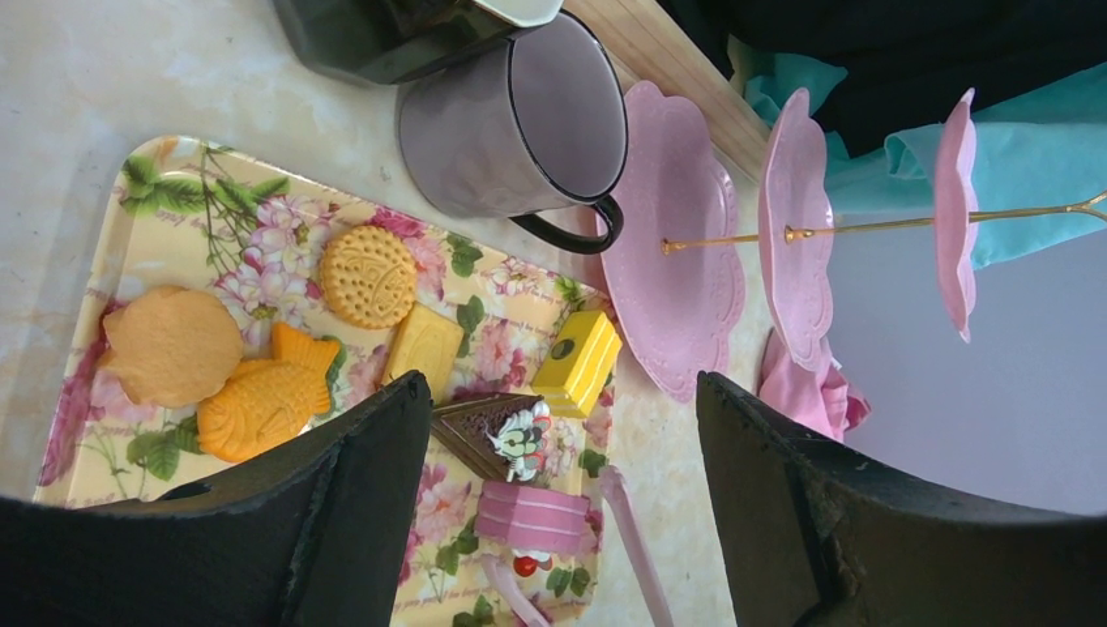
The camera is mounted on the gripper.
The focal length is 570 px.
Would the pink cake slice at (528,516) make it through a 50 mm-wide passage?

yes

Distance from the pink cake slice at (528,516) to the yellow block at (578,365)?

Best guess: 93 mm.

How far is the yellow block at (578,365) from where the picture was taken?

Roughly 346 mm.

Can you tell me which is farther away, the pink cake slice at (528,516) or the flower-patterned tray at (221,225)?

The pink cake slice is the more distant one.

